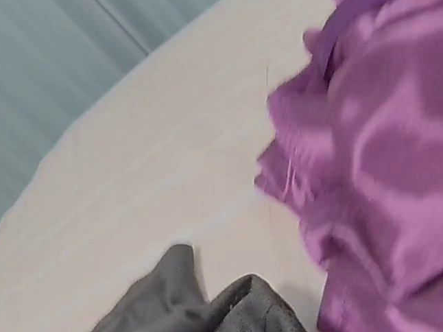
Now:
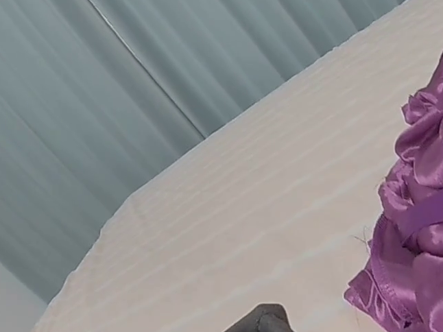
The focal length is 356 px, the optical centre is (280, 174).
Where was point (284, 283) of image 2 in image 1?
[193, 175]
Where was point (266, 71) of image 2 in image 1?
out of view
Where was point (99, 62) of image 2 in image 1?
out of view
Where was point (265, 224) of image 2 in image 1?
[185, 120]
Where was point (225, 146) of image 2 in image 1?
[166, 58]
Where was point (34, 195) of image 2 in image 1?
out of view
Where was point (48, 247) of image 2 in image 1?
out of view
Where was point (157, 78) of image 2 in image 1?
out of view
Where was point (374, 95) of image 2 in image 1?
out of view
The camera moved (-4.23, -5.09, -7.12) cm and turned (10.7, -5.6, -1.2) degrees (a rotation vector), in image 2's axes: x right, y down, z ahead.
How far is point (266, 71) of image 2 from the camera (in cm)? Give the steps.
Same point in image 1: out of view, so can't triangulate
Depth by eye ≈ 142.4 cm
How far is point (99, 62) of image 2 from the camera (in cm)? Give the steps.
Same point in image 1: out of view, so can't triangulate
Depth by eye ≈ 141.6 cm
